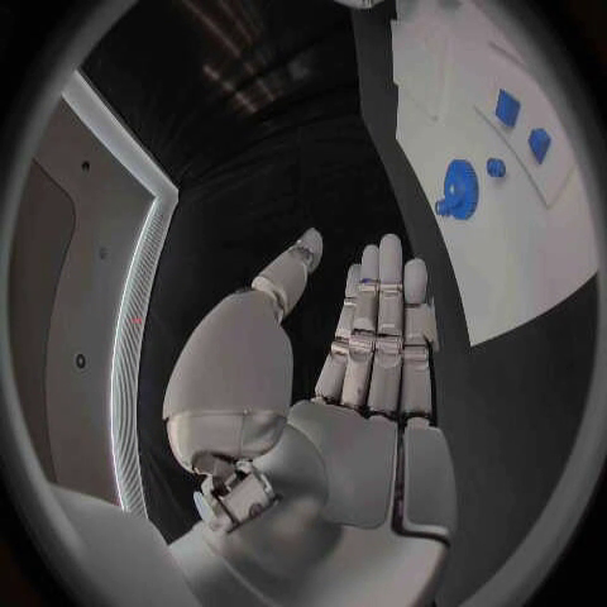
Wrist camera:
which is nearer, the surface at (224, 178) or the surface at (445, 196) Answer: surface at (445, 196)
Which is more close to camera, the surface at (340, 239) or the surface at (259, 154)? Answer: surface at (340, 239)
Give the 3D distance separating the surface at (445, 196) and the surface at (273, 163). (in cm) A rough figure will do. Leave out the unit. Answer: 111
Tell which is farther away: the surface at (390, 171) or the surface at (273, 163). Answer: surface at (273, 163)
